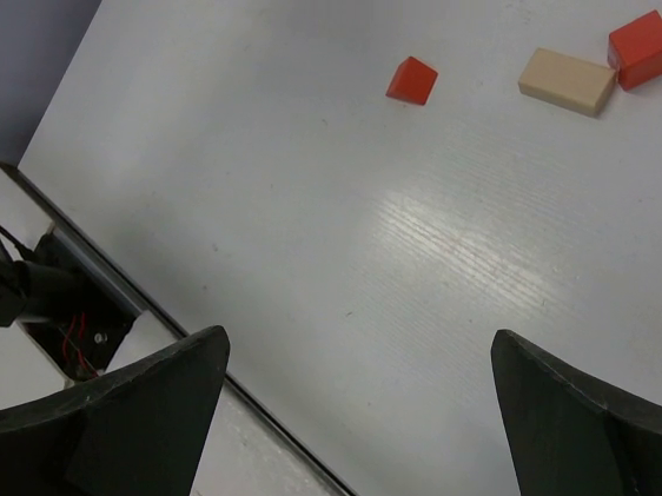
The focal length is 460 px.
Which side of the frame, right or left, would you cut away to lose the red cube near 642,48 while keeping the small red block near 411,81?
right

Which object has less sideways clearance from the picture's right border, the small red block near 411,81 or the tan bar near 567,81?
the tan bar

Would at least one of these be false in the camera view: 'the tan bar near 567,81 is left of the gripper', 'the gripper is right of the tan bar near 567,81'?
yes

